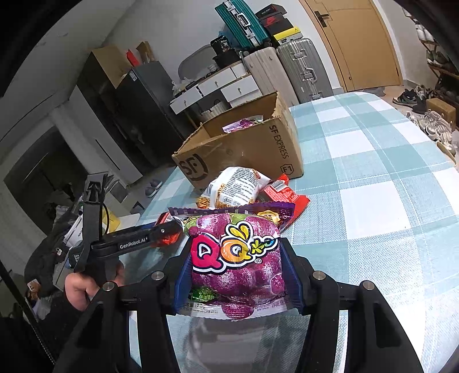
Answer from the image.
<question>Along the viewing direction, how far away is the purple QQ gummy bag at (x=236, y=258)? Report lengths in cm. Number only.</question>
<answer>9.5</answer>
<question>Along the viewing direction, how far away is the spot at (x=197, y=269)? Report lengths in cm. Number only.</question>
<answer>9.3</answer>
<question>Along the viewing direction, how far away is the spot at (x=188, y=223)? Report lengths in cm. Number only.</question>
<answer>11.3</answer>
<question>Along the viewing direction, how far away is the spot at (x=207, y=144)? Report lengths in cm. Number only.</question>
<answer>26.2</answer>
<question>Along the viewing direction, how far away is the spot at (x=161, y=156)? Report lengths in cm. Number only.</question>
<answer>260.2</answer>
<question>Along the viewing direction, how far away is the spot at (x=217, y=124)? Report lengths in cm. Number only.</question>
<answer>40.0</answer>
